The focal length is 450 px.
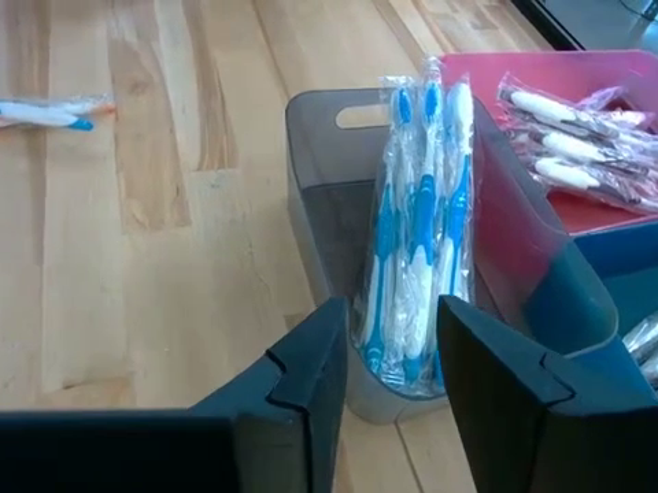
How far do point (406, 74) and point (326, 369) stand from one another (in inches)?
16.71

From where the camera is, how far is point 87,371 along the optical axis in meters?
0.247

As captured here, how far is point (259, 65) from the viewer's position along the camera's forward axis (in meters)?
0.418

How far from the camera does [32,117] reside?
0.333 meters

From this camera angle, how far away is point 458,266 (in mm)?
249

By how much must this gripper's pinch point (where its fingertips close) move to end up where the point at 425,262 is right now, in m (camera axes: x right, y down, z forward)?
(0.035, -0.009, 0.135)

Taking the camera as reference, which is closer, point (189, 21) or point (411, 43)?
point (189, 21)

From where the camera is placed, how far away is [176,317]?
10.66 inches

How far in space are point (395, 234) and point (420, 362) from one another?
77 mm

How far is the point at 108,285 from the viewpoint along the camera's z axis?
277 millimetres

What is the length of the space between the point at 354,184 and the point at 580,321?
185mm

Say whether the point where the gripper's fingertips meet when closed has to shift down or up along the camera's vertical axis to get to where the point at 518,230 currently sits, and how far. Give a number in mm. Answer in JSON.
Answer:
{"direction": "up", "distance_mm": 28}

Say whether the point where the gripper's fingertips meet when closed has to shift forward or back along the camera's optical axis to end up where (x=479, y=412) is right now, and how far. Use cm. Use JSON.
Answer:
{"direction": "back", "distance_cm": 3.0}

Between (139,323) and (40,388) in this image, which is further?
(139,323)

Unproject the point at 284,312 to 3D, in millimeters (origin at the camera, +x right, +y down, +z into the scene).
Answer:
(-27, 41, 282)

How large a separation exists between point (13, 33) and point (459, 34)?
43.8 cm

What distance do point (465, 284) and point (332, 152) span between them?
0.445 ft

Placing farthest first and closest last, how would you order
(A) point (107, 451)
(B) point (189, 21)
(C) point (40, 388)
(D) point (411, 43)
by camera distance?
(D) point (411, 43) > (B) point (189, 21) > (C) point (40, 388) > (A) point (107, 451)

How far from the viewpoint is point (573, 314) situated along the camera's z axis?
0.807 feet

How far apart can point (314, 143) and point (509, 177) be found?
0.131m

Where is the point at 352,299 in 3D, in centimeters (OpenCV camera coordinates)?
(1.6, 3.4, 29.1)

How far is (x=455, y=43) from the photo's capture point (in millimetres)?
495

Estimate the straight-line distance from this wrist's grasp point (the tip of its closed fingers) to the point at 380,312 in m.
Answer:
0.138

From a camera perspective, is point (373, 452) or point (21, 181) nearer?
point (373, 452)

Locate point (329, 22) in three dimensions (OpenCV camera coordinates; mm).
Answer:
(2, -240, 477)

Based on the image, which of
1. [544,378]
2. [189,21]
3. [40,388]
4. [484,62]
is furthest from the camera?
[189,21]

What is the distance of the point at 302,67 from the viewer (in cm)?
42.5
